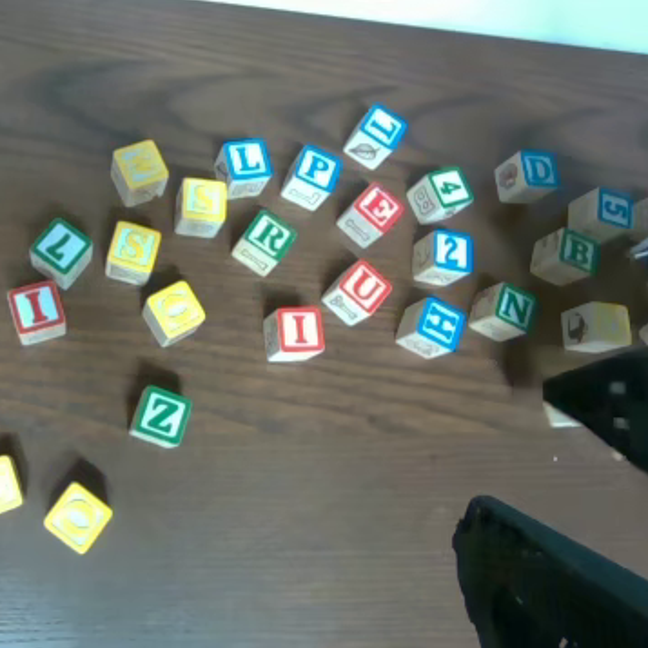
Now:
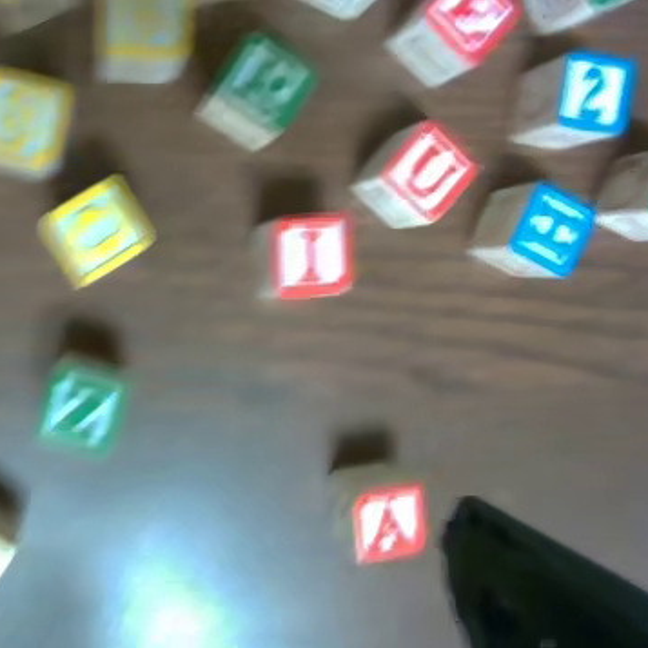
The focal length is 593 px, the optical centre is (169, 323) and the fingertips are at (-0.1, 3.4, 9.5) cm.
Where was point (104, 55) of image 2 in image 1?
[179, 219]
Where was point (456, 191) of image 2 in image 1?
[382, 297]
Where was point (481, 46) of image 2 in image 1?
[386, 223]
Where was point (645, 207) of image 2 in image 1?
[493, 314]
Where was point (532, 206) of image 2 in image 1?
[427, 308]
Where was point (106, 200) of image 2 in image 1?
[182, 291]
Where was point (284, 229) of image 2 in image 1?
[283, 312]
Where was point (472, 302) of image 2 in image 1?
[402, 374]
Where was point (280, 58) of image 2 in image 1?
[277, 223]
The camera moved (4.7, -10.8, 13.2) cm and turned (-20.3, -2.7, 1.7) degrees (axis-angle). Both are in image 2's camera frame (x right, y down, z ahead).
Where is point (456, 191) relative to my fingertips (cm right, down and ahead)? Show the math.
Same point in image 1: (382, 297)
Lens distortion: small
With the camera's turn undone = (382, 297) rotated by (20.3, 2.7, -1.7) degrees = (430, 63)
Shift in y = 63 - 191 = -128 px
Pixels from centre = 63 - 323 = -260 px
Depth = (focal length * move down - pixels from centre * move ahead) / shift = (593 * (-10.8) - (-260) * 13.2) / (-128) = (-6404.4 - (-3432)) / (-128) = -2972.4 / (-128) = 23.2 cm
Right of the camera = (x - centre x) * depth / focal length = (456 - 169) * 23.2 / 593 = 11.2 cm
Down from the camera = (y - centre y) * depth / focal length = (191 - 323) * 23.2 / 593 = -5.2 cm
Offset = (right, down, depth) - fingertips = (11.2, -5.2, 23.2) - (-0.1, 3.4, 9.5) = (11.3, -8.6, 13.7) cm
If I closed now, would that point be between the fingertips? no
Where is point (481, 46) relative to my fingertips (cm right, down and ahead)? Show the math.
Same point in image 1: (386, 223)
Lens distortion: small
With the camera's turn undone = (386, 223) rotated by (20.3, 2.7, -1.7) degrees = (445, -31)
Shift in y = -31 - 46 = -77 px
Pixels from centre = -31 - 323 = -354 px
Depth = (focal length * move down - pixels from centre * move ahead) / shift = (593 * (-10.8) - (-354) * 13.2) / (-77) = (-6404.4 - (-4672.8)) / (-77) = -1731.6 / (-77) = 22.5 cm
Right of the camera: about 12.0 cm
Down from the camera: about -10.7 cm
Offset = (right, down, depth) - fingertips = (12.0, -10.7, 22.5) - (-0.1, 3.4, 9.5) = (12.1, -14.1, 13.0) cm
If I closed now, would that point be between the fingertips? no
